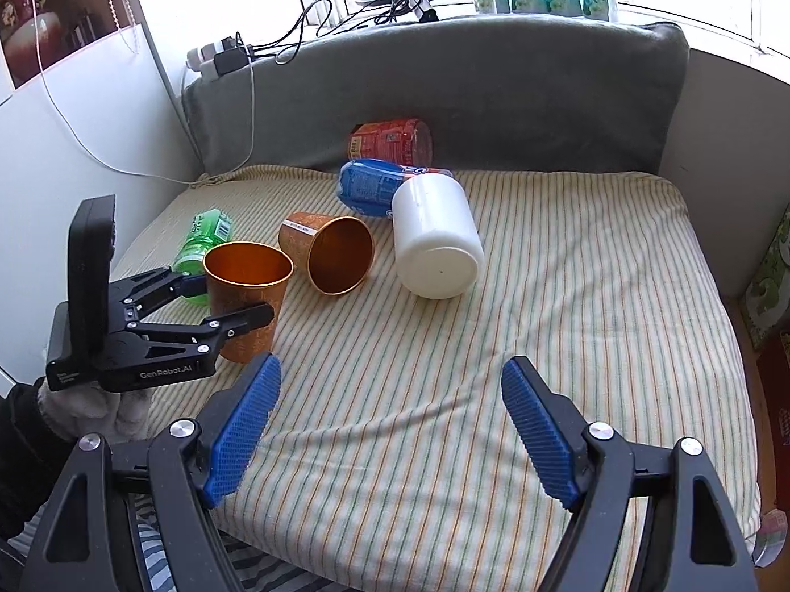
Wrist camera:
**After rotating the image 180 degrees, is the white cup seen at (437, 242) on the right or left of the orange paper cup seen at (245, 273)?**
Left.

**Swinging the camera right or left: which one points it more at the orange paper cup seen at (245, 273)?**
Left.

